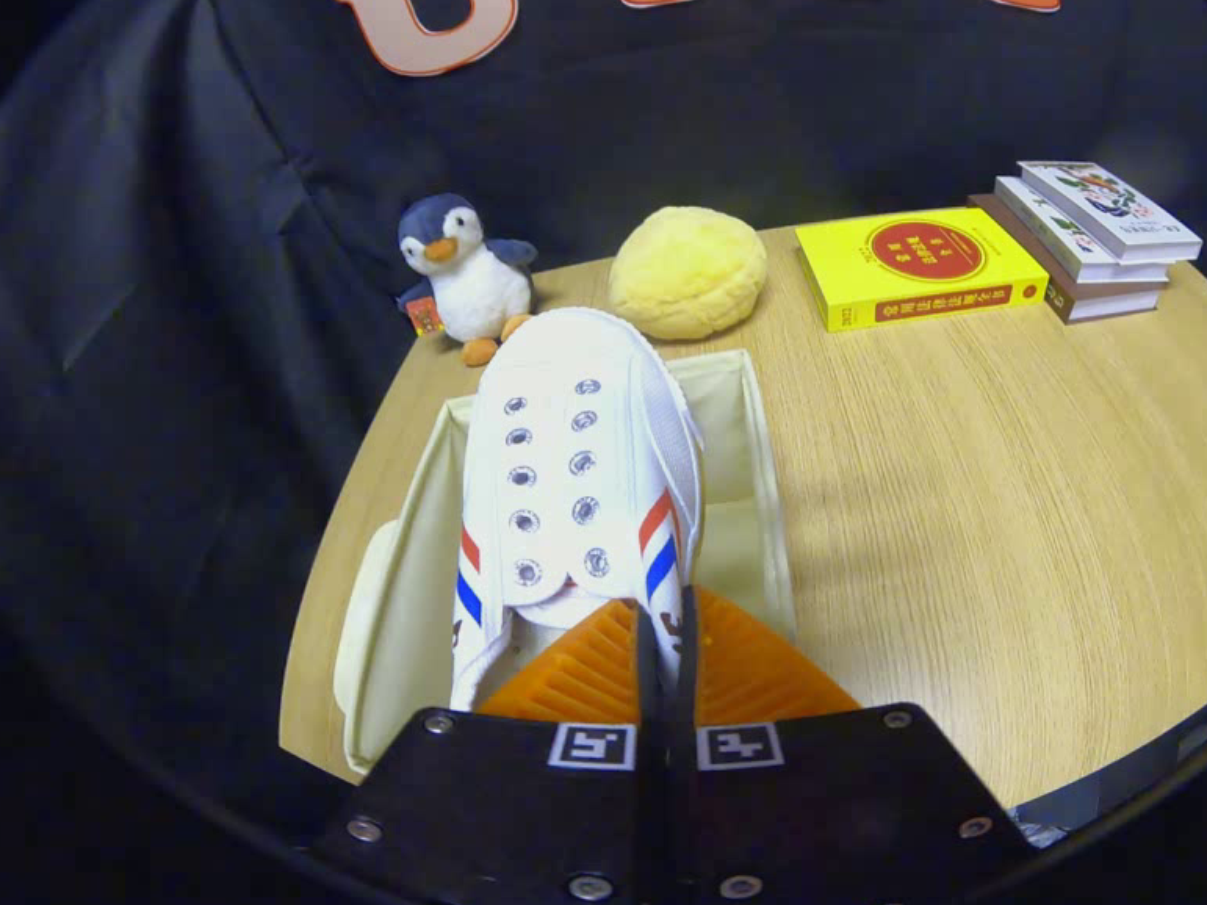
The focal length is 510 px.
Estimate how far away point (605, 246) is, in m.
0.837
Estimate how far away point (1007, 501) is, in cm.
32.1
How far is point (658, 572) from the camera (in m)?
0.132
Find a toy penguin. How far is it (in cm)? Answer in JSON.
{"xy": [481, 277], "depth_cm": 56.7}
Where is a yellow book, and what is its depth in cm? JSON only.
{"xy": [925, 262], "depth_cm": 50.3}
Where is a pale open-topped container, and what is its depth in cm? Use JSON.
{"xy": [390, 681], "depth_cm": 17.4}
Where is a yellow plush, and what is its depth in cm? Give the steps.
Location: (689, 270)
Endpoints: (611, 273), (766, 273)
Size in pixels = 766 - 611 = 155 px
True size: about 15.6 cm
Depth = focal length * true size / size in pixels = 510 * 15.6 / 155 = 51.3 cm
